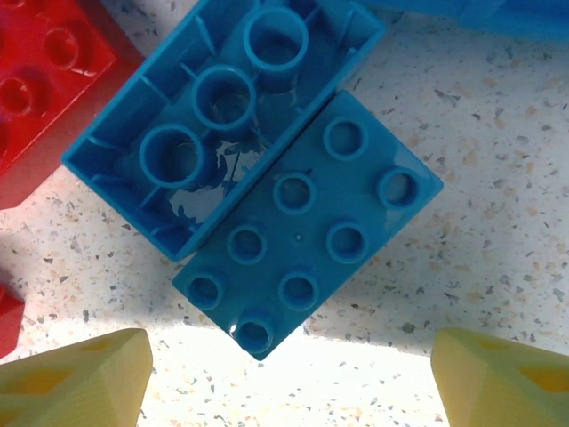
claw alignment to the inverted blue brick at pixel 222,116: Left by 2 cm, then up by 6 cm
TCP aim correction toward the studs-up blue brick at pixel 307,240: Right by 0 cm, then up by 3 cm
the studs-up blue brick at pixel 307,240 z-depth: 8 cm
